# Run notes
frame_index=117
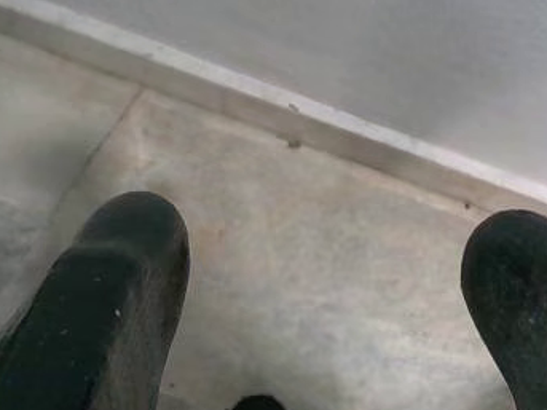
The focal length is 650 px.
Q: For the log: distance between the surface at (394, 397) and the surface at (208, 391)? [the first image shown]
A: Roughly 0.189 metres
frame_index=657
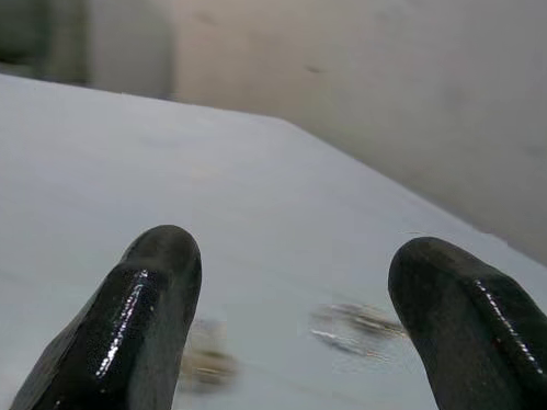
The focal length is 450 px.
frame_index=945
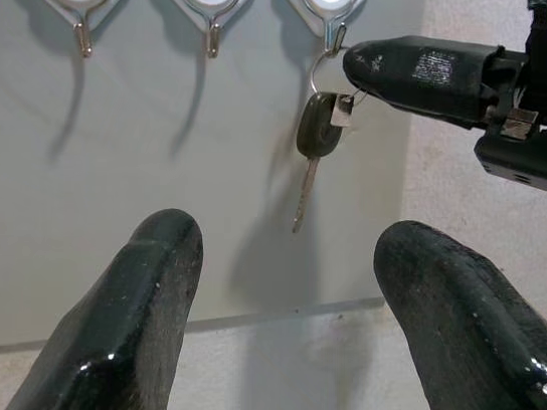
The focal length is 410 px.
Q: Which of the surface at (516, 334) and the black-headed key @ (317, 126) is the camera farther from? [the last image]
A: The black-headed key @ (317, 126)
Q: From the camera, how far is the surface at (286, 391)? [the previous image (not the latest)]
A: Roughly 0.246 metres
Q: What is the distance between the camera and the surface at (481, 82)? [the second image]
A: Roughly 0.835 metres
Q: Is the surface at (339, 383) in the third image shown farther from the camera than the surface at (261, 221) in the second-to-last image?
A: No
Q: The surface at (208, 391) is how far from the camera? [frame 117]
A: Roughly 0.656 metres
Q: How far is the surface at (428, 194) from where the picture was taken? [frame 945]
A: Roughly 0.288 metres
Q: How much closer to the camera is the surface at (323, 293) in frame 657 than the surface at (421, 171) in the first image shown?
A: 0.315 metres
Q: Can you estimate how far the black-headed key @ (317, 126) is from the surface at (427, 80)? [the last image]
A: Roughly 0.059 metres
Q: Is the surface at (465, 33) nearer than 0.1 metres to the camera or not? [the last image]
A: No
